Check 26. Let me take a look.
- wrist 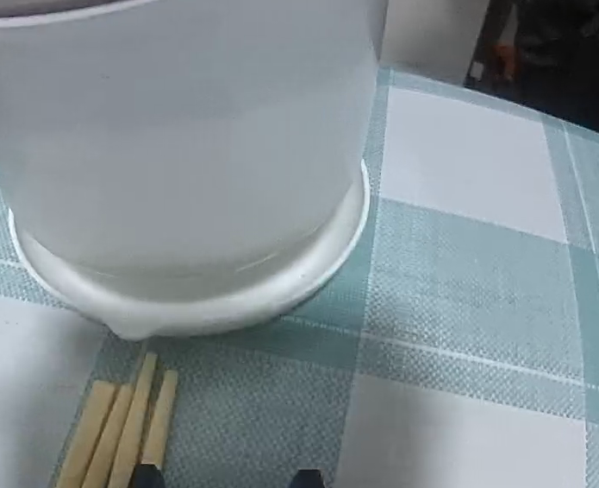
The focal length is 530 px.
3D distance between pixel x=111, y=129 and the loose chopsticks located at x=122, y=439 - 0.081m.
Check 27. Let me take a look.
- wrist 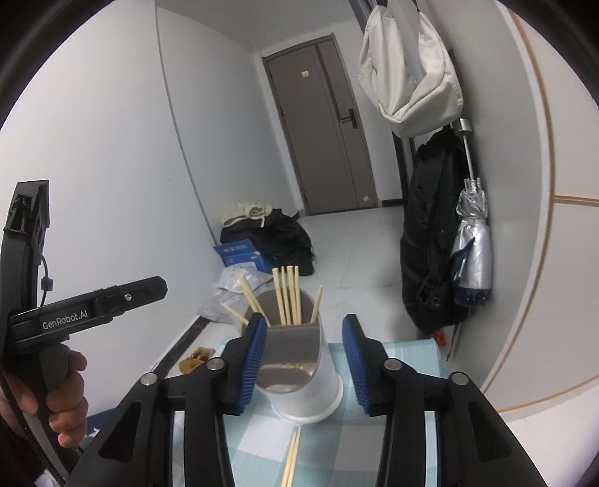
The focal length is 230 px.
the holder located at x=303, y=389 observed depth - 0.235m.
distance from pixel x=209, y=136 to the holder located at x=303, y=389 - 1.670m.
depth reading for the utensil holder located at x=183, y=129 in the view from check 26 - 0.091m.
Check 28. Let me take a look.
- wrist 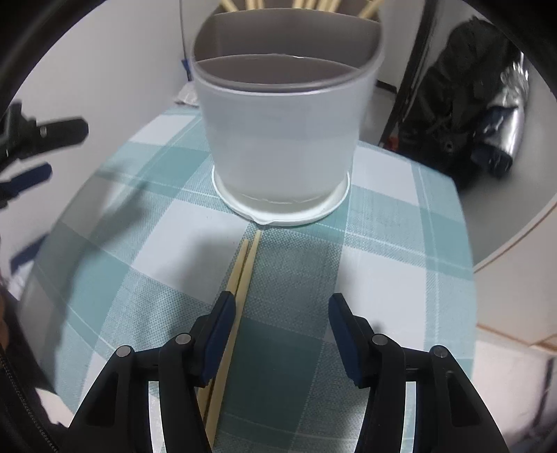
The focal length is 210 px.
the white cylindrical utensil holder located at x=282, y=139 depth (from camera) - 0.095m.
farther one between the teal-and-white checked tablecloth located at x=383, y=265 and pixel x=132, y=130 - Pixel x=132, y=130.
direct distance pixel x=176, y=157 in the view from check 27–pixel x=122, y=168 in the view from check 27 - 0.388m.
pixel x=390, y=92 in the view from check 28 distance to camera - 1.607m.
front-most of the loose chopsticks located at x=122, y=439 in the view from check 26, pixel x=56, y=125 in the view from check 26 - Pixel x=56, y=125 in the view from check 26.
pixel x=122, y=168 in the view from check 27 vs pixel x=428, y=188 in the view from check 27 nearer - Pixel x=428, y=188 in the view from check 27.
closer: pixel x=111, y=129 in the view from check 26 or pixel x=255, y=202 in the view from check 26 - Pixel x=111, y=129 in the view from check 26.
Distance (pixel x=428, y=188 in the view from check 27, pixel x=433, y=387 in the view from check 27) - 0.385m.
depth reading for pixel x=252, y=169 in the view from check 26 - 0.105m.
